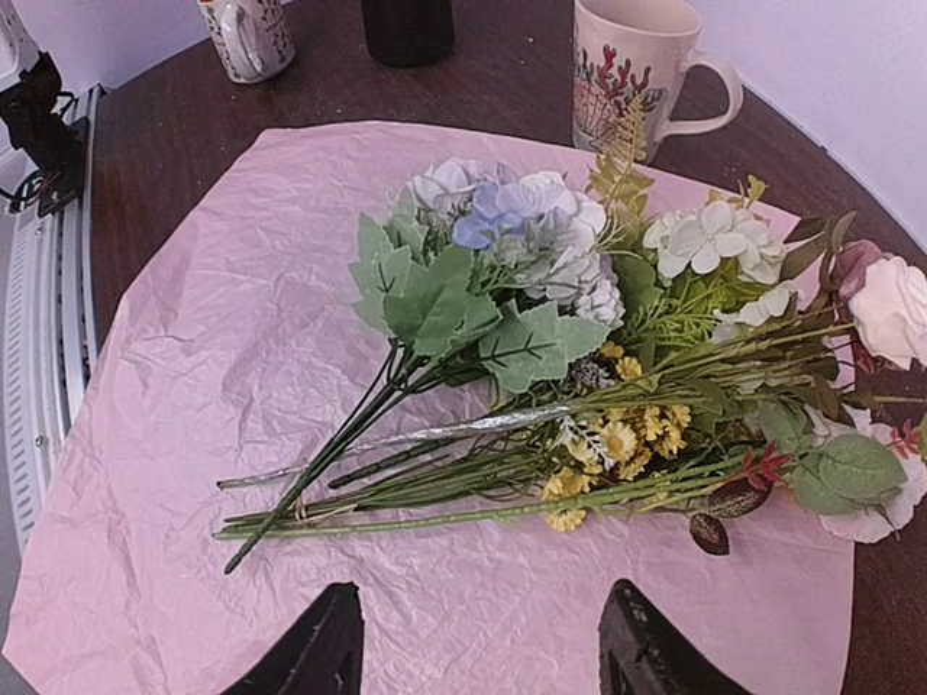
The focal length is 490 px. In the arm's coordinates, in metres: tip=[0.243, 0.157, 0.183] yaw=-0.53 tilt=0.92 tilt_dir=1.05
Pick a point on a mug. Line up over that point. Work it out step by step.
Mug: at (635, 51)
Spot straight below the gripper: (482, 597)
Error right in the picture ~ 0.108 m
Error up in the picture ~ 0.302 m
Picture right, in the arm's axes = (cos(yaw), sin(yaw)) = (cos(-0.53), sin(-0.53)) = (0.863, -0.506)
Picture up, in the arm's axes = (-sin(yaw), cos(yaw)) = (0.506, 0.863)
Move = error right * picture right + error up * picture up = 0.108 * (0.863, -0.506) + 0.302 * (0.506, 0.863) = (0.246, 0.206) m
Target = tip + move = (0.243, 0.157) + (0.246, 0.206) = (0.489, 0.363) m
Length of the move = sqrt(0.246**2 + 0.206**2) = 0.321 m
Lined up before the move (within 0.02 m)? 0.321 >= 0.02, so no
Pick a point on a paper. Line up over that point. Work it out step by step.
Paper: at (239, 355)
Spot straight below the gripper: (482, 597)
Error right in the picture ~ -0.162 m
Error up in the picture ~ 0.147 m
Picture right, in the arm's axes = (cos(yaw), sin(yaw)) = (cos(-0.53), sin(-0.53)) = (0.863, -0.506)
Picture up, in the arm's axes = (-sin(yaw), cos(yaw)) = (0.506, 0.863)
Move = error right * picture right + error up * picture up = -0.162 * (0.863, -0.506) + 0.147 * (0.506, 0.863) = (-0.065, 0.209) m
Target = tip + move = (0.243, 0.157) + (-0.065, 0.209) = (0.178, 0.366) m
Length of the move = sqrt((-0.065)**2 + 0.209**2) = 0.219 m
Lined up before the move (within 0.02 m)? 0.219 >= 0.02, so no
